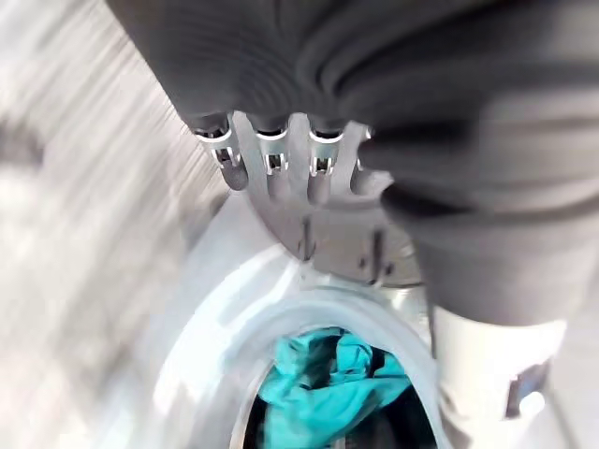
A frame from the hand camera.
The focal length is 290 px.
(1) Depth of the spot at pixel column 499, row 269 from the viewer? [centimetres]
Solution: 6.3 cm
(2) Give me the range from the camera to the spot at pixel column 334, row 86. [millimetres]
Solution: 70 mm
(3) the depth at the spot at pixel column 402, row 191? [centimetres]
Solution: 7.3 cm
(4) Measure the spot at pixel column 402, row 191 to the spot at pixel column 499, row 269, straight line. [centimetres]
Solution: 2.7 cm
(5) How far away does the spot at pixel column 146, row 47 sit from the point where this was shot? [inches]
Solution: 3.1 in
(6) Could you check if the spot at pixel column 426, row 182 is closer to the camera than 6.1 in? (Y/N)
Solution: Y
